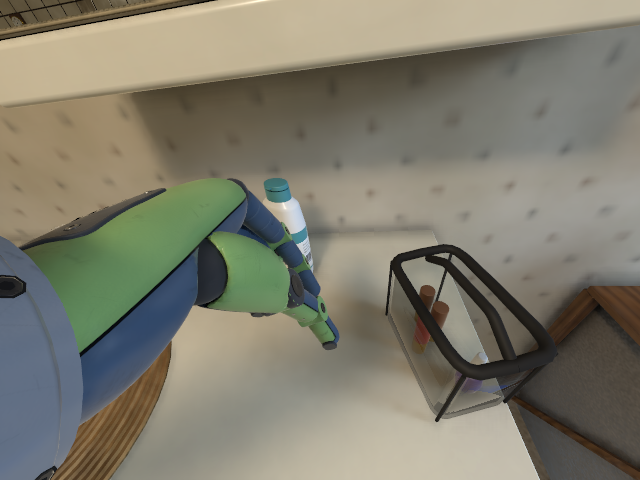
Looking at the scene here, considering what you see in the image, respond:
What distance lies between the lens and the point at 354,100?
15.95 inches

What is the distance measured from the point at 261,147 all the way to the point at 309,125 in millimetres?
105

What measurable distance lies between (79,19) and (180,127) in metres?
0.250

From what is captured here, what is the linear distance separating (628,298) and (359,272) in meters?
0.618

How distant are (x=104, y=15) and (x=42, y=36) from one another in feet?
0.227

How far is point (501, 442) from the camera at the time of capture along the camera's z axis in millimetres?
261

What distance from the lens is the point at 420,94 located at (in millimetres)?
391

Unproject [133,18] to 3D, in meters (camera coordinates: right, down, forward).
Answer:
(-0.164, -0.195, 0.211)

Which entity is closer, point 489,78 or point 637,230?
point 489,78

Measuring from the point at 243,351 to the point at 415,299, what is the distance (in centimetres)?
27.4

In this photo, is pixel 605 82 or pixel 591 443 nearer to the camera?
pixel 605 82

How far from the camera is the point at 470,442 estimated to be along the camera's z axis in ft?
0.864

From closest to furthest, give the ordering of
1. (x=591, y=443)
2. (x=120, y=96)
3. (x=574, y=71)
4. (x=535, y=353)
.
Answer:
(x=535, y=353) → (x=574, y=71) → (x=120, y=96) → (x=591, y=443)

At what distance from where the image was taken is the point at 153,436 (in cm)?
30.1

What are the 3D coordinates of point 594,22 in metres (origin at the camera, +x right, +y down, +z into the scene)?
(0.210, -0.166, 0.183)

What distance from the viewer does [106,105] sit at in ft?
1.478

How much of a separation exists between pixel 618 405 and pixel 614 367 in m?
0.084

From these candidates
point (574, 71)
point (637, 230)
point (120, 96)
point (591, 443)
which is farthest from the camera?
point (591, 443)

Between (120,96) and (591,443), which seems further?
(591,443)

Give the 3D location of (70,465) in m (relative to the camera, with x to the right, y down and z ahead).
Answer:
(-0.296, 0.267, 0.284)

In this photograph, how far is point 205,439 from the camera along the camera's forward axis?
292mm

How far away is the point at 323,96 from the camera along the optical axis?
40.6 centimetres

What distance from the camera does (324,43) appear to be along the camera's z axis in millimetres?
207
